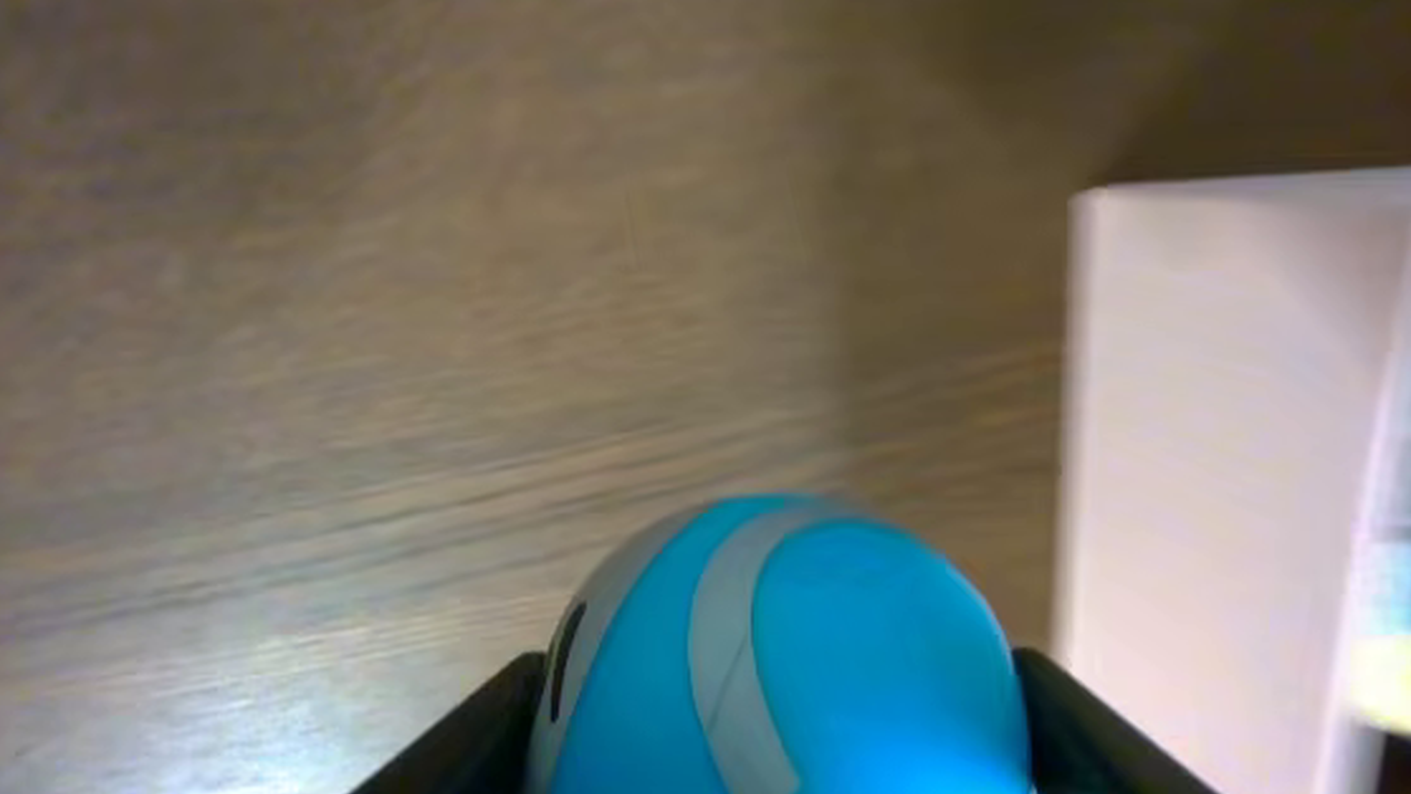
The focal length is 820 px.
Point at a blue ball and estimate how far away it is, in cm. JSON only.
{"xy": [780, 719], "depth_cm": 7.3}
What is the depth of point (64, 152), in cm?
18.2
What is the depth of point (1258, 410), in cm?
14.4
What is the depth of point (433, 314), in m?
0.202
